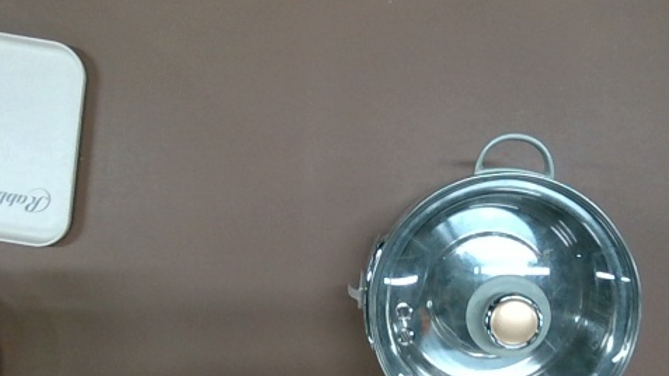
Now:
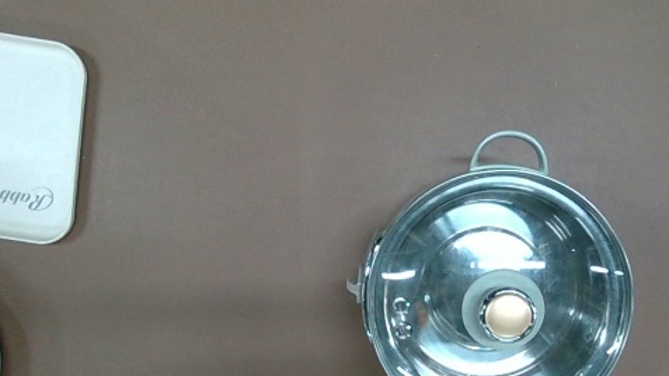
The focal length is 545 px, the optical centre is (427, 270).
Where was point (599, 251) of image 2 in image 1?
[606, 257]
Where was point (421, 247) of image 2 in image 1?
[424, 252]
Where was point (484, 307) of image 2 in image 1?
[489, 314]
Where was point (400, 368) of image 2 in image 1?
[402, 375]
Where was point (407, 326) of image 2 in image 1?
[409, 332]
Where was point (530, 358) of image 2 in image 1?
[535, 365]
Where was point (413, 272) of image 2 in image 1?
[415, 278]
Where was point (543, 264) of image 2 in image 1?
[548, 270]
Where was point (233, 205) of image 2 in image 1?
[233, 208]
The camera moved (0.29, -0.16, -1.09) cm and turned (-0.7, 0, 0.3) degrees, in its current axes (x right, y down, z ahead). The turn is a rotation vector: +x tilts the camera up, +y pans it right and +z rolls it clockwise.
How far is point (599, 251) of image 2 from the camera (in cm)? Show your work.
Match in image 1: (606, 257)
Lens distortion: small
Corrected for the turn = (606, 257) rotated by (0.7, 0, -0.3) degrees = (606, 249)
Shift in x = 606 − 599 = 7 px, too small to triangulate
Depth by eye ≈ 55.1 cm
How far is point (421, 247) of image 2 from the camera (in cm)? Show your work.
Match in image 1: (424, 252)
Lens distortion: small
Corrected for the turn = (424, 252) rotated by (0.7, 0, -0.3) degrees = (424, 245)
Shift in x = 424 − 421 = 3 px, too small to triangulate
Depth by eye ≈ 58.7 cm
